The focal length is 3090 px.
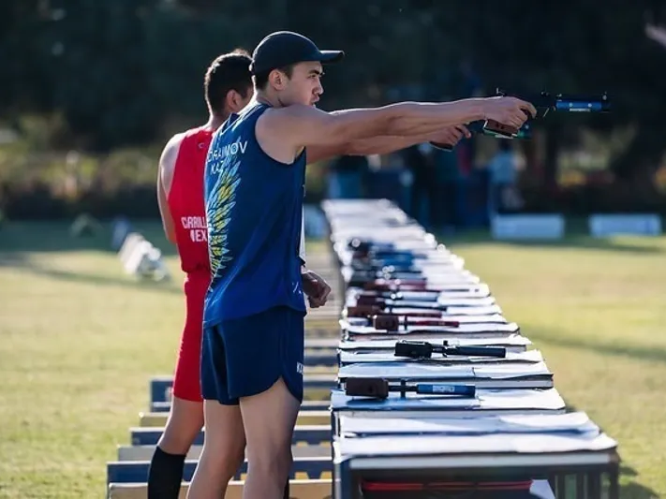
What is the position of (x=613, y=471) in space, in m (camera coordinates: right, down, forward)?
(0.82, 0.65, 9.01)

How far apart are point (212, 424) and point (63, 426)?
9628 millimetres

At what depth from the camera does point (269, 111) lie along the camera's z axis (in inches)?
431

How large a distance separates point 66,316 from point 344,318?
2167 cm

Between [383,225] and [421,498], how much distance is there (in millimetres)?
20224

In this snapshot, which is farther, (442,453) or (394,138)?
(394,138)

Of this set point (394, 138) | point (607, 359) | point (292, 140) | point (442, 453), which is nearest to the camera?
point (442, 453)

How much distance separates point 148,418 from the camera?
700 inches

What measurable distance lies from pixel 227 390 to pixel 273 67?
1.19 metres

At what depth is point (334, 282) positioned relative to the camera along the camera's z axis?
34281mm

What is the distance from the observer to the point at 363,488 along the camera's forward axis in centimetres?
1005

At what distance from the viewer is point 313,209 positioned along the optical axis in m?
79.1

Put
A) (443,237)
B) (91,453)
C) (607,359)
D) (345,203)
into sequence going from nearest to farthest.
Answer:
(91,453) → (607,359) → (345,203) → (443,237)

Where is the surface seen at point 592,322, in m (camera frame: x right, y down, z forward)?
(2.78, 0.78, 33.06)

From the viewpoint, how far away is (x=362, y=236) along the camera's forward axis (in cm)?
2669

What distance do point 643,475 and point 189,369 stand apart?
4773 millimetres

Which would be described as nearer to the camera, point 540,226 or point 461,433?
point 461,433

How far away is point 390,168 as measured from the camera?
7706cm

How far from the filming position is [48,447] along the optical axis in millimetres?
19442

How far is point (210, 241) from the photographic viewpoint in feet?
37.8

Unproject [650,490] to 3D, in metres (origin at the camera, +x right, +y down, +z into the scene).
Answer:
(1.68, 1.27, 16.32)

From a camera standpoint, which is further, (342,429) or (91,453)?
(91,453)

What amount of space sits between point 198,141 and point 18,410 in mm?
9430
